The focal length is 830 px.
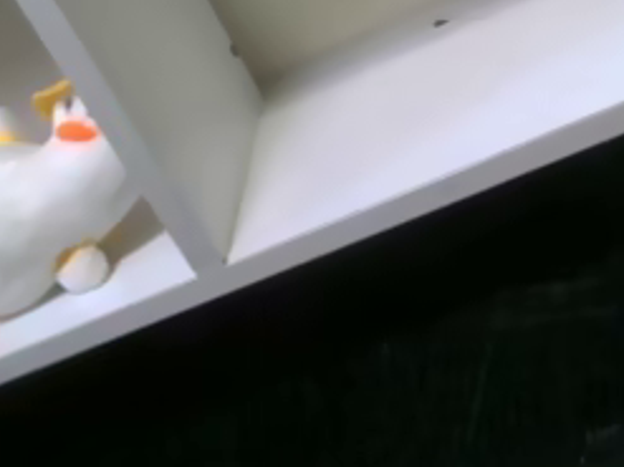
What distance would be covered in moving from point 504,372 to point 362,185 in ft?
0.322

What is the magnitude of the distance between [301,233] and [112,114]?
3.39 inches

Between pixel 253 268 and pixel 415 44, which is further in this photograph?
pixel 415 44

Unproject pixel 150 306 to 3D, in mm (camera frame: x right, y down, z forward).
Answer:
(-67, 30, 355)

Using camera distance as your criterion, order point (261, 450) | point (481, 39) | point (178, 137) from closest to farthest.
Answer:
1. point (178, 137)
2. point (261, 450)
3. point (481, 39)

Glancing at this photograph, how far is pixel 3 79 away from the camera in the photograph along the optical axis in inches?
18.86

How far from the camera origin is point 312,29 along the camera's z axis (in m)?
0.501

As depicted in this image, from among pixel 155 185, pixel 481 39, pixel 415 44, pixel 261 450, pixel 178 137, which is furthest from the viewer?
pixel 415 44

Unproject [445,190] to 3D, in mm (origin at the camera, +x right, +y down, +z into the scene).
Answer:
(53, -17, 320)

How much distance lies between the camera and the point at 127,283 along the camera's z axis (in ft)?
1.213

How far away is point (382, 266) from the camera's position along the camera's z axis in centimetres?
44.3

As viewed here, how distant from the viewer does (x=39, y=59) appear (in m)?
0.472

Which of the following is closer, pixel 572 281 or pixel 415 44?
pixel 572 281

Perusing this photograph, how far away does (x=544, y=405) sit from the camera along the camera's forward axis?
0.326m

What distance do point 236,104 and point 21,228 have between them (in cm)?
13.5

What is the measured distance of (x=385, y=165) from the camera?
34.8 centimetres

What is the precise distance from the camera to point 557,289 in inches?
14.51

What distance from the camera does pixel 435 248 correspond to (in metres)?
0.433

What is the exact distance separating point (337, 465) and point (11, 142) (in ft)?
0.671

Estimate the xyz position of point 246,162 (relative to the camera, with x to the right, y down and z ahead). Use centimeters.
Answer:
(-3.2, -3.6, 41.7)

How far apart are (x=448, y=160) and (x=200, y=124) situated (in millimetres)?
119

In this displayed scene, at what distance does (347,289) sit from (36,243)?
0.159 metres

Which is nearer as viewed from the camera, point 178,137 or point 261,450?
point 178,137
